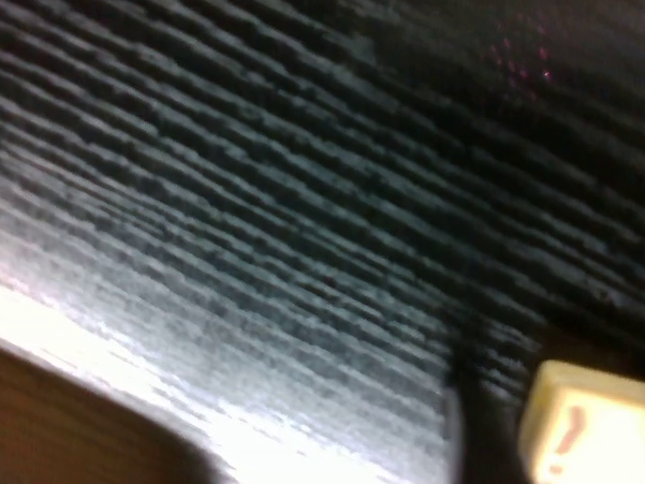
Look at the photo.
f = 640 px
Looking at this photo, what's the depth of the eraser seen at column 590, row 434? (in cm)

12

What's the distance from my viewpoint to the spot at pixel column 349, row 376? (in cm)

13

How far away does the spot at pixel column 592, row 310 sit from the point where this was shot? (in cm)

12

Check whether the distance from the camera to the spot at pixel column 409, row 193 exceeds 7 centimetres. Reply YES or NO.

YES

